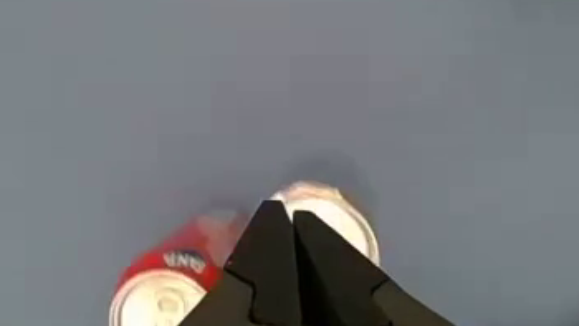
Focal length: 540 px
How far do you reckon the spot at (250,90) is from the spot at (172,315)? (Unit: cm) 16.0 cm
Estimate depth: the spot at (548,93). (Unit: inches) 12.9 in
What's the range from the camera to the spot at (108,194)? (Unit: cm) 36.7 cm
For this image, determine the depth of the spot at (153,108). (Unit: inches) 14.1 in
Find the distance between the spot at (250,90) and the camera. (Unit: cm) 34.8 cm
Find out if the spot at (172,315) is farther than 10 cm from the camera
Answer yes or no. yes
